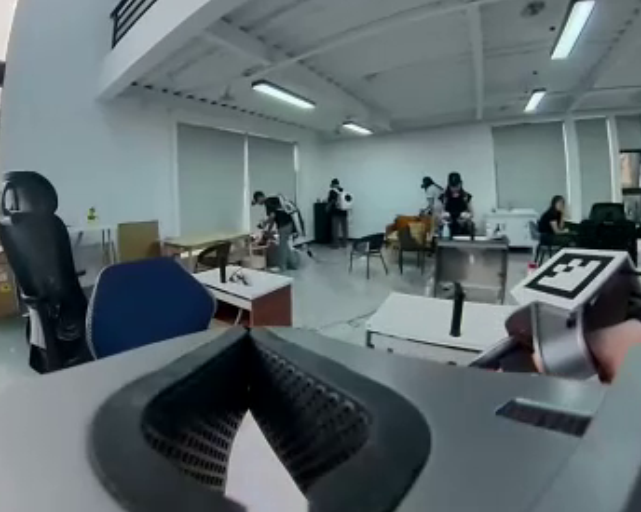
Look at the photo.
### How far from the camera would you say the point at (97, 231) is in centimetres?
243

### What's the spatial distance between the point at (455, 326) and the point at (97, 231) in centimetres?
321

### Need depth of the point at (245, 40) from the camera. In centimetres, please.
191

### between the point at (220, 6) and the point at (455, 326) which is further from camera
point at (220, 6)

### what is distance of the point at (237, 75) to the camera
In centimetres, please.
278

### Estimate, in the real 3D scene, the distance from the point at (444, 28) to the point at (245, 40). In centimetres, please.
190

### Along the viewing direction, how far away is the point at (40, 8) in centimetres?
128

